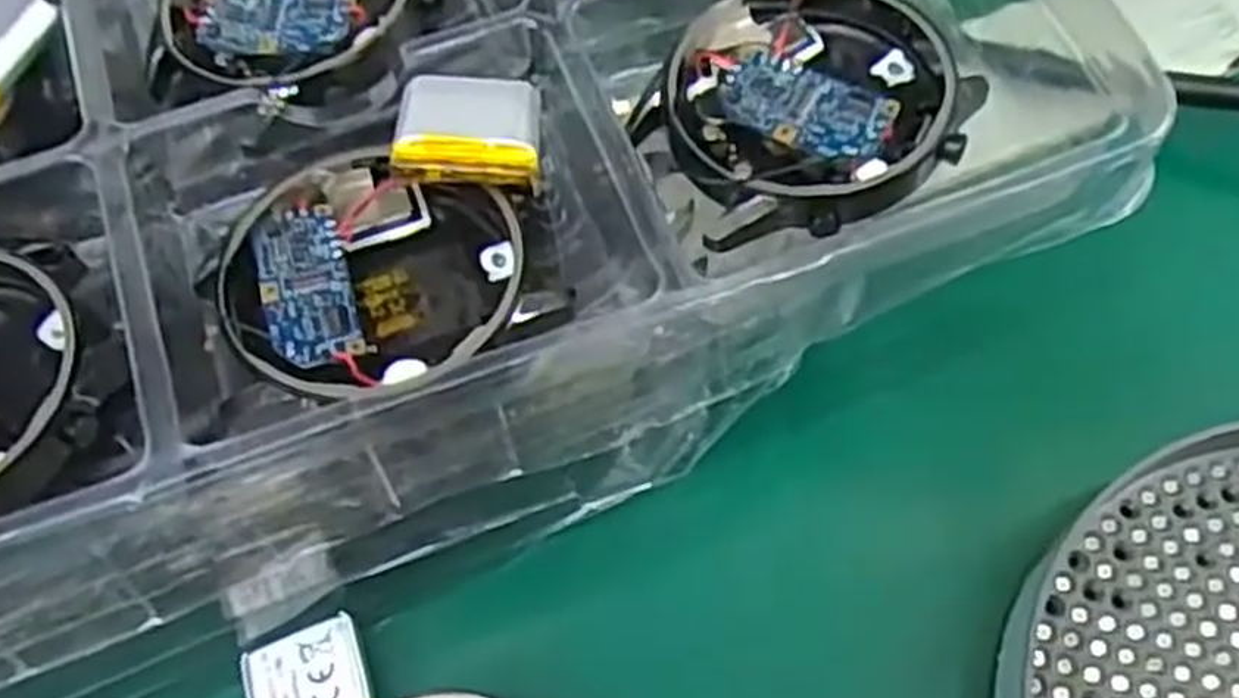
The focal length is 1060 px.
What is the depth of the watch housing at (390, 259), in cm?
15.6
